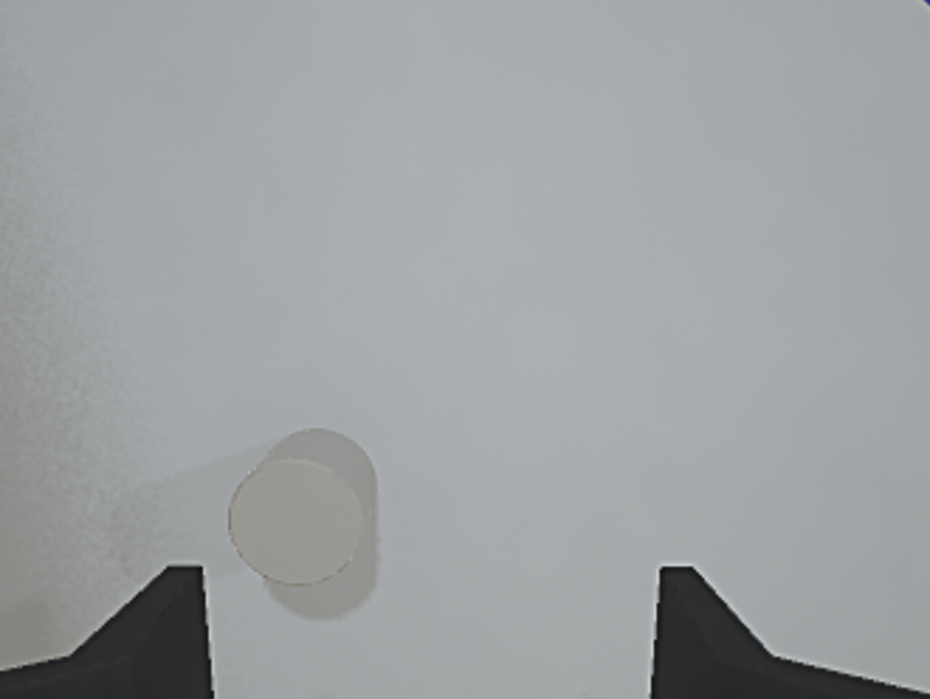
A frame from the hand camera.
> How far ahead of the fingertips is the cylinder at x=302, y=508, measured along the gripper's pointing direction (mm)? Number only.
71
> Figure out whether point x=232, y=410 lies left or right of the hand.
left
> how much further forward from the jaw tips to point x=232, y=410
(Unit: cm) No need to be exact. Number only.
10
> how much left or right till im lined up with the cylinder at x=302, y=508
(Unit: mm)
left: 33
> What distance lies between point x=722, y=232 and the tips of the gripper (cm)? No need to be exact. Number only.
14
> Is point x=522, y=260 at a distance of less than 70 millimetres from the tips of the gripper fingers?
no
